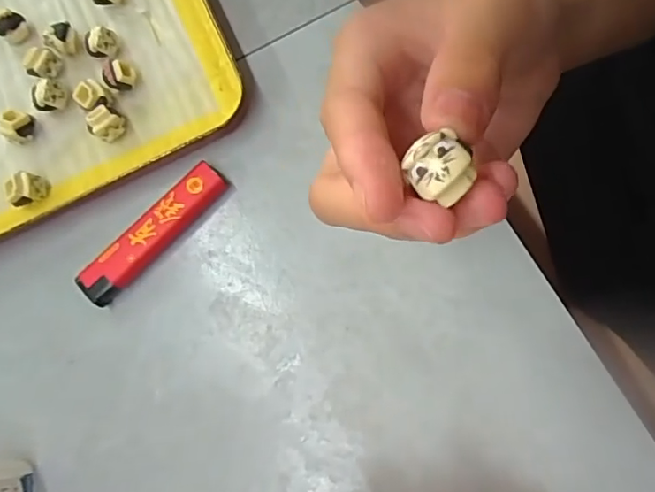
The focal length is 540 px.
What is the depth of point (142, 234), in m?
0.249
